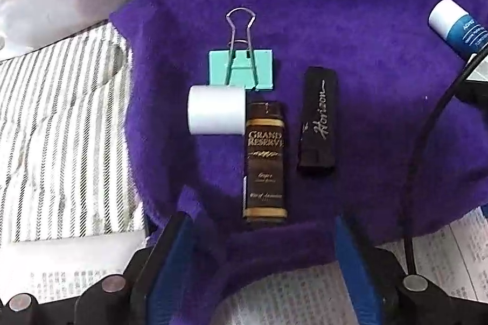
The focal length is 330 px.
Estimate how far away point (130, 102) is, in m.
0.17
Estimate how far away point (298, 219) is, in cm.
17.1
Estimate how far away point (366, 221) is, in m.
0.17
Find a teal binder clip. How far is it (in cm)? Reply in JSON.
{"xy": [241, 67], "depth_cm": 21.1}
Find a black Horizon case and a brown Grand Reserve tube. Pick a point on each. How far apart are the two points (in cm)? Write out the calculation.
Black Horizon case: at (318, 121), depth ~ 19.4 cm
Brown Grand Reserve tube: at (265, 163), depth ~ 17.8 cm
Offset across the image ~ 3.9 cm
Depth offset = 19.4 - 17.8 = 1.6 cm
Total distance = sqrt(offset across the image**2 + depth offset**2) = sqrt(3.9**2 + 1.6**2) = 4.2 cm
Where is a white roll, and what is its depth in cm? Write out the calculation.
Position in the image: (216, 110)
Opposite edges: (187, 110), (245, 110)
Apparent size = 245 - 187 = 58 px
Actual size ~ 3.2 cm
Distance from the camera = focal length * actual size / apparent size = 330 * 3.2 / 58 = 18.2 cm
